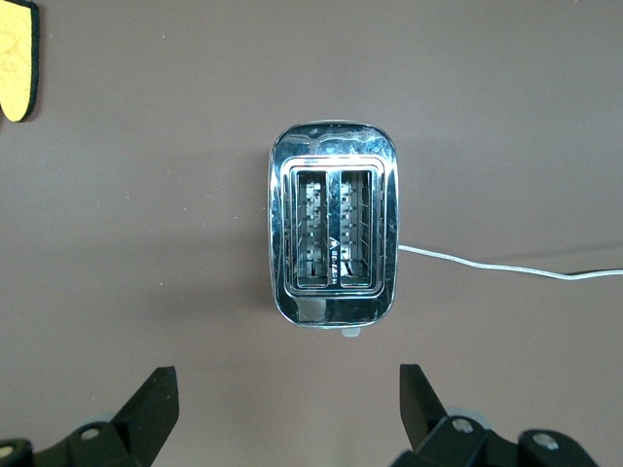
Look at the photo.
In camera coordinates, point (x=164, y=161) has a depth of 61.3 cm.
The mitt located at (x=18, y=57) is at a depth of 58.4 cm.
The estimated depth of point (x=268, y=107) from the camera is 60.5 cm.
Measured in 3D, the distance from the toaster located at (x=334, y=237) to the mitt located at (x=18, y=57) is 57.5 cm.
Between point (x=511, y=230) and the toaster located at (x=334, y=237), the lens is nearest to the toaster located at (x=334, y=237).
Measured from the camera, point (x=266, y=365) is 65.7 cm away.
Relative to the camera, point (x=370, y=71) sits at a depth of 59.8 cm.
